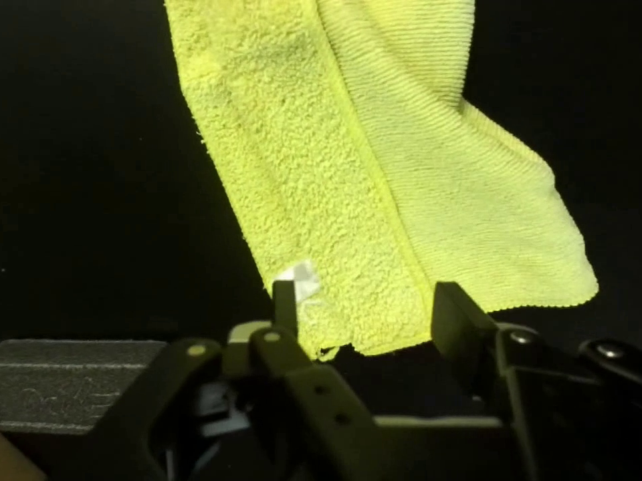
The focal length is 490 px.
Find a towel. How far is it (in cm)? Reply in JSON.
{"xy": [395, 199], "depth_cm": 22.8}
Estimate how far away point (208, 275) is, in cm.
28.2
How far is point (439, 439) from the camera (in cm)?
9.1
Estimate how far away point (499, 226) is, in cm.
21.7
